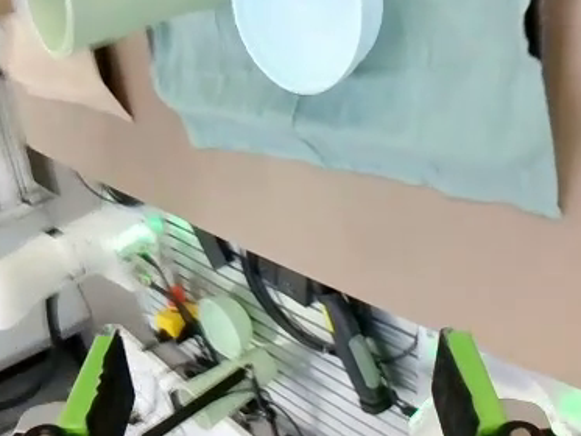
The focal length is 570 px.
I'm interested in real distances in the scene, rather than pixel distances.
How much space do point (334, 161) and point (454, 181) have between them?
121 millimetres

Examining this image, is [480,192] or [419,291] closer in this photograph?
[480,192]

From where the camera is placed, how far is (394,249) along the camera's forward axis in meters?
0.48

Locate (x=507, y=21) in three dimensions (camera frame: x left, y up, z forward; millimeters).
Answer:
(-129, 114, 305)

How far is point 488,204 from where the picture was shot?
38.4 centimetres

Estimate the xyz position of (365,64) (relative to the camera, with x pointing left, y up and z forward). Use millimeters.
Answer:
(-56, 113, 409)

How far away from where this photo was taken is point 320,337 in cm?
85.9

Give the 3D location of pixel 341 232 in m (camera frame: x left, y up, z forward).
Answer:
(-0.048, -0.014, 0.531)

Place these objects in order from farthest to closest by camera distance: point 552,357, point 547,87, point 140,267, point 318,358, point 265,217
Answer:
point 140,267 > point 318,358 > point 265,217 > point 552,357 > point 547,87

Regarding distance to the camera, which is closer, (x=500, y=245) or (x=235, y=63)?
(x=500, y=245)

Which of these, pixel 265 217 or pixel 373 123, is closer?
pixel 373 123

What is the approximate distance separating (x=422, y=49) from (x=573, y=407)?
414mm

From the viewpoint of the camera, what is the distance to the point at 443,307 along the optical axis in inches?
18.21

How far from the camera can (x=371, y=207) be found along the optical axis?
1.582 feet

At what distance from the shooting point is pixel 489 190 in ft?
1.22

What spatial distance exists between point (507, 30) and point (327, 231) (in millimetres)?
285

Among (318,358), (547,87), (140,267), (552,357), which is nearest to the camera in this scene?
(547,87)

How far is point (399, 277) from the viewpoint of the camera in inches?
19.40

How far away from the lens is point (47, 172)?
151.92 inches

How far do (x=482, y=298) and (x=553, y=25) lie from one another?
21.7 cm

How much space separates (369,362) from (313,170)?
0.32m

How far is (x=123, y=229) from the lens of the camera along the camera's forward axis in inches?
41.74

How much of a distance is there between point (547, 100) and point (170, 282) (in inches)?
35.83
